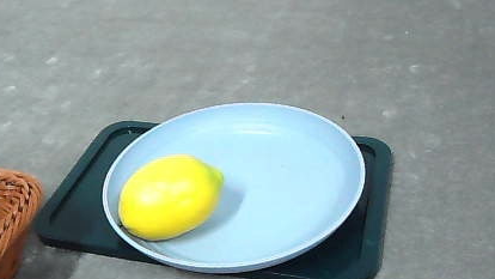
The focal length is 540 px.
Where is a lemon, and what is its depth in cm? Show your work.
Pixel: (169, 198)
Endpoints: (121, 220), (219, 171)
Span in pixels = √((219 - 121)² + (220 - 171)²) = 110 px
Physical span ≈ 7.7 cm
Depth = focal length × physical span / span in pixels = 540 × 7.7 / 110 = 37.8 cm
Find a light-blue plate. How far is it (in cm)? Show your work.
Pixel: (292, 168)
Endpoints: (103, 187), (362, 187)
Span in pixels = 362 - 103 = 259 px
Physical span ≈ 19.3 cm
Depth = focal length × physical span / span in pixels = 540 × 19.3 / 259 = 40.2 cm
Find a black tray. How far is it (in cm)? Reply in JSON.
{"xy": [344, 261], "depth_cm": 36.5}
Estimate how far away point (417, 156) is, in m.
0.445
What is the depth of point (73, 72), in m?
0.644
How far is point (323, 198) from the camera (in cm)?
40.4
